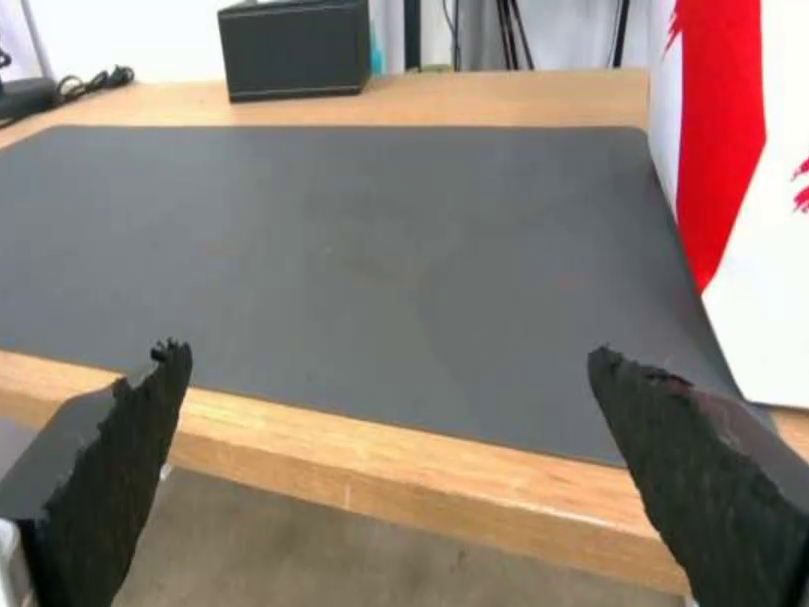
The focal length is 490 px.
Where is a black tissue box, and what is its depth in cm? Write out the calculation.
Position in the image: (289, 48)
Opposite edges: (224, 52), (370, 42)
Size in the image = √((370 − 224)² + (52 − 42)²) = 146 px
Actual size ≈ 21.1 cm
Distance from the camera = focal length × actual size ÷ size in the image = 490 × 21.1 ÷ 146 = 70.8 cm
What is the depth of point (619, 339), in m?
0.297
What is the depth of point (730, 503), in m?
0.086
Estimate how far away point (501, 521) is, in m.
0.238
